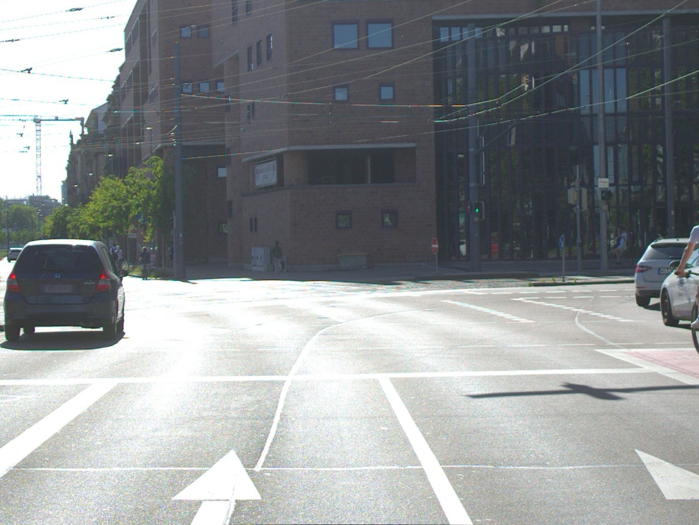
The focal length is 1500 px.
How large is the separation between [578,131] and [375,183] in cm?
1089

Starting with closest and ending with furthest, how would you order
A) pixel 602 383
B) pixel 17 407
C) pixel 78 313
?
pixel 17 407, pixel 602 383, pixel 78 313

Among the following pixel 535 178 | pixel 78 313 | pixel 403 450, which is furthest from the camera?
pixel 535 178

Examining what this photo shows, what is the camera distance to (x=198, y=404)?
13523 millimetres

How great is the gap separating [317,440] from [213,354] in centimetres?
861

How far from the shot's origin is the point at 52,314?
21578 mm

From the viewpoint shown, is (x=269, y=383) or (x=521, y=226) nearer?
(x=269, y=383)

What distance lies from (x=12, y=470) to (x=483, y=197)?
61.8 m

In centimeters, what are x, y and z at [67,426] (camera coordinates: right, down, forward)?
(-227, 131, 1202)

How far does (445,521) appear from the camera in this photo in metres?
8.02

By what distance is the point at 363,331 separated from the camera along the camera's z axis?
79.7 feet

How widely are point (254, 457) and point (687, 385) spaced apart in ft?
20.5

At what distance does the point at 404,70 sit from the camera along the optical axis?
78.7 metres

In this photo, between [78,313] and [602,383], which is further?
[78,313]

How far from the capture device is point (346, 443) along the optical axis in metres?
11.1

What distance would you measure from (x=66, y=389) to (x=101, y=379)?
3.56 ft

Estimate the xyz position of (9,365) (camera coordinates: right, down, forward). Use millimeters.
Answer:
(-3994, 1204, 17560)

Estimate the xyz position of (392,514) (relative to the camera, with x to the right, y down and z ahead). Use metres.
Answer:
(0.24, 1.38, 8.25)

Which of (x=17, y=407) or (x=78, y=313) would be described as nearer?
(x=17, y=407)

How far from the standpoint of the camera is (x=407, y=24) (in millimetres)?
78610

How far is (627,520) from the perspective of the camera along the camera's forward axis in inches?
317

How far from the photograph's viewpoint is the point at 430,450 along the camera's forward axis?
1065cm

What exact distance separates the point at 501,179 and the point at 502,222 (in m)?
2.21
